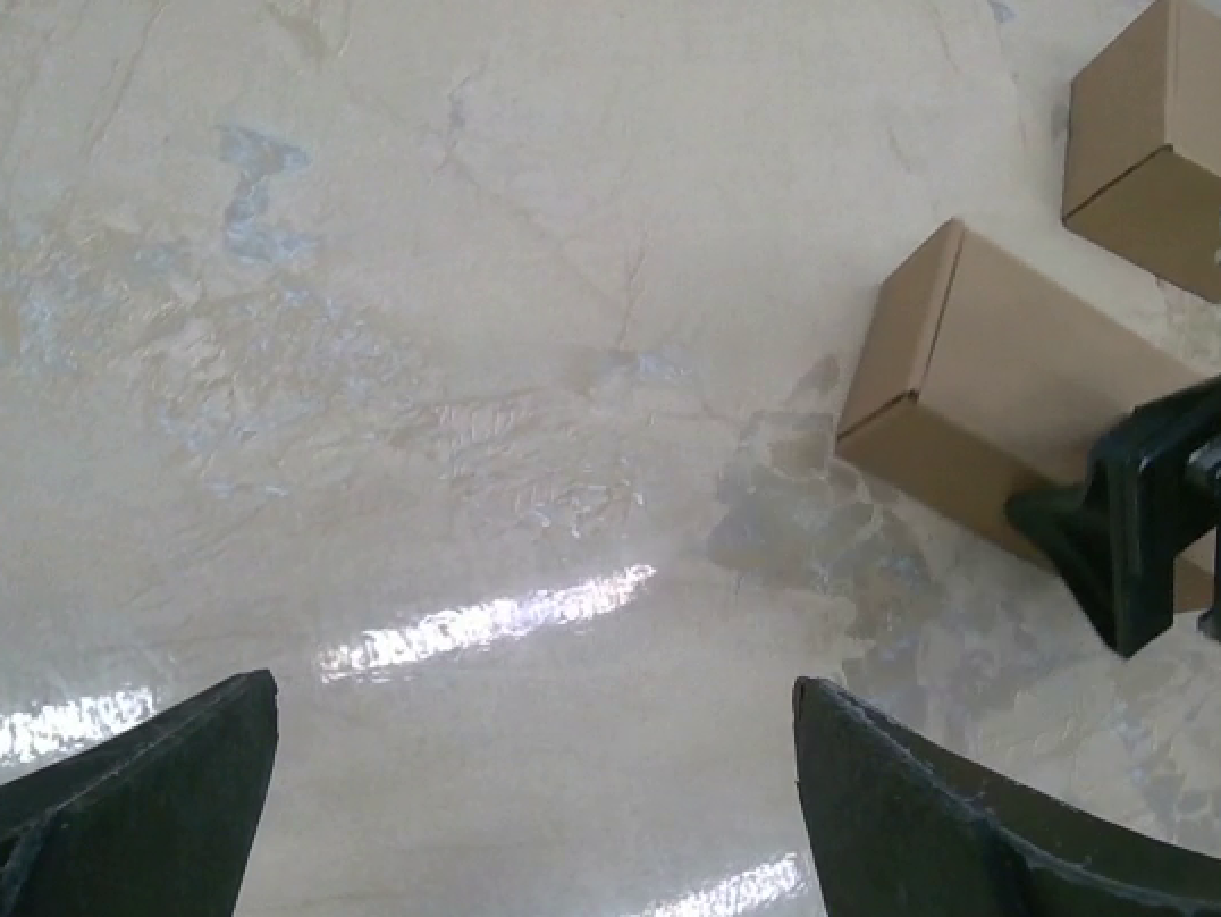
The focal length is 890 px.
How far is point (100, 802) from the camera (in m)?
0.092
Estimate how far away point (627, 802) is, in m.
0.315
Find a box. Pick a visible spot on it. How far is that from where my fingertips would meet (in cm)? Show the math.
Where the fingertips would meet: at (530, 693), depth ≈ 14.8 cm
Box: at (990, 380), depth ≈ 34.3 cm
Ahead = object depth − fingertip depth = 34.3 − 14.8 = 19.5 cm
Right of the fingertips ≈ 16.8 cm
Down from the fingertips ≈ -9.0 cm
Straight-line distance = √(ahead² + right² + down²) = √(19.5² + 16.8² + (-9.0)²) = 27.3 cm
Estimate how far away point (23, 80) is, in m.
0.311
